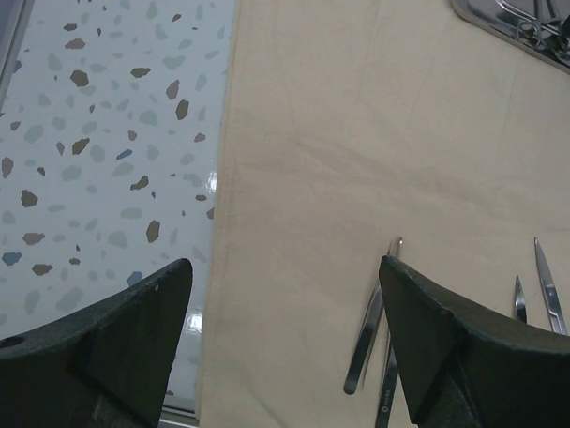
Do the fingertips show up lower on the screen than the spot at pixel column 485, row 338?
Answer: no
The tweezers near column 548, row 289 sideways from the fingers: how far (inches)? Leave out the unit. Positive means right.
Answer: 8.5
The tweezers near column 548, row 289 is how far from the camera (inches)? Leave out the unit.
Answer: 12.1
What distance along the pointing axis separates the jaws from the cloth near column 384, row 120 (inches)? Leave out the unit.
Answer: 7.9
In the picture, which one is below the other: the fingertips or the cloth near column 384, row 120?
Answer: the fingertips
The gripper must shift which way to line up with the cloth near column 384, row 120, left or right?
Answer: right
